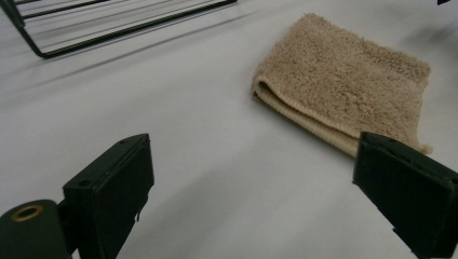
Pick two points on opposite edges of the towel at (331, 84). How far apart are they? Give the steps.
Actual span ≈ 12.5 cm
Opposite edges: (267, 56), (417, 121)
Apparent span = √((417 - 267)² + (121 - 56)²) = 163 px
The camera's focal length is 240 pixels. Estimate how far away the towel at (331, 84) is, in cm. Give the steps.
Depth = focal length × actual span / apparent span = 240 × 12.5 / 163 = 18.4 cm
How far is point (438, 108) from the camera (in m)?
0.21
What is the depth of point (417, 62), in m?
0.22
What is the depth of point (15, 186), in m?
0.13
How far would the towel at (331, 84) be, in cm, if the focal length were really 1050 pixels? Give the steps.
Depth = focal length × actual span / apparent span = 1050 × 12.5 / 163 = 80.5 cm
